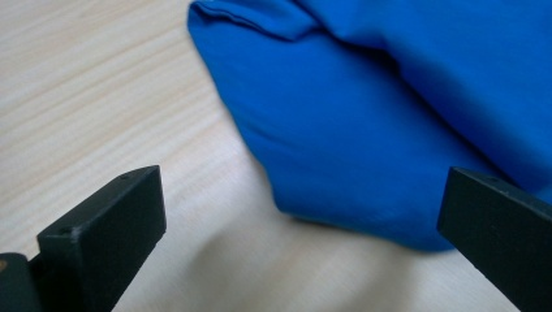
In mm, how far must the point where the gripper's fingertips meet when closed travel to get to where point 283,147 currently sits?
18

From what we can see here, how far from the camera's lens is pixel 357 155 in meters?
0.122

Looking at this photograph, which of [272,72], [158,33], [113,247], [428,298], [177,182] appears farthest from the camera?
[158,33]

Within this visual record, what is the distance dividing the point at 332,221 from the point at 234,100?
7.4 centimetres

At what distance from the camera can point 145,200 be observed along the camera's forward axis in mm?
74

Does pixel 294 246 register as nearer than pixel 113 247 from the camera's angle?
No

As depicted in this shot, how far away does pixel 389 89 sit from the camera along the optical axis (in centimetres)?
13.8

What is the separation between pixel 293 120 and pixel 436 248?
0.078 meters

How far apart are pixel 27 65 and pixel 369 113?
0.192 m

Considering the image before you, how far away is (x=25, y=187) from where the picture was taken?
0.125 meters

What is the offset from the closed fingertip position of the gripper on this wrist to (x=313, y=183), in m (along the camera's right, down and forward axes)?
(0.005, 0.004, 0.001)

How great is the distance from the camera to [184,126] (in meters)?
0.138

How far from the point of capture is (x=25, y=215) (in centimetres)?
11.9

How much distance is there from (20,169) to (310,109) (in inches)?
5.41

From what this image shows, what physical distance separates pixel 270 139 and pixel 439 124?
78 mm

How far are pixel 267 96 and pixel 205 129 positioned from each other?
0.112 feet

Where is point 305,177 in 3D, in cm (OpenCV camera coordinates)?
(1.2, 0.9, 11.6)

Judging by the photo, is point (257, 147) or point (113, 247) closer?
point (113, 247)

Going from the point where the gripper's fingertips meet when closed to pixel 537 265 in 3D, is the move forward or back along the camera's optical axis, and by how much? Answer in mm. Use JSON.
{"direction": "back", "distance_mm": 54}

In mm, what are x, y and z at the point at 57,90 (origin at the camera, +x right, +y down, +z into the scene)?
(-119, -36, 153)

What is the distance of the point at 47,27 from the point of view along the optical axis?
7.03 inches

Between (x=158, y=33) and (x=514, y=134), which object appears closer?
(x=514, y=134)

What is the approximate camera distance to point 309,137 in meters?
0.127

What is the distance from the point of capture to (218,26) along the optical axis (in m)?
0.164

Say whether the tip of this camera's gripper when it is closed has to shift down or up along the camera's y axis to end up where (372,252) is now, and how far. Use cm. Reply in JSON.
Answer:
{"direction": "down", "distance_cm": 3.0}

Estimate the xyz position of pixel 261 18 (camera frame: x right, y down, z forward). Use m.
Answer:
(-0.009, -0.078, 0.160)

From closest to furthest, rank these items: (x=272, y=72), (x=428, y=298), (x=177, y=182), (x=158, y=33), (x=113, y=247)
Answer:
(x=113, y=247)
(x=428, y=298)
(x=177, y=182)
(x=272, y=72)
(x=158, y=33)
